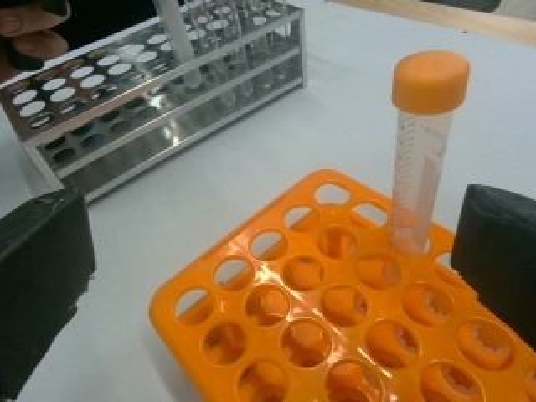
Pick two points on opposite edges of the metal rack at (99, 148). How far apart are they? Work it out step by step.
Actual size ≈ 24.1 cm
Edge pixels: (28, 152), (304, 34)
Size in pixels = √((304 − 28)² + (152 − 34)²) = 300 px
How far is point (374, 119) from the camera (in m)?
0.305
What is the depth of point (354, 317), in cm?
14.6
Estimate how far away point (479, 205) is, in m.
0.074
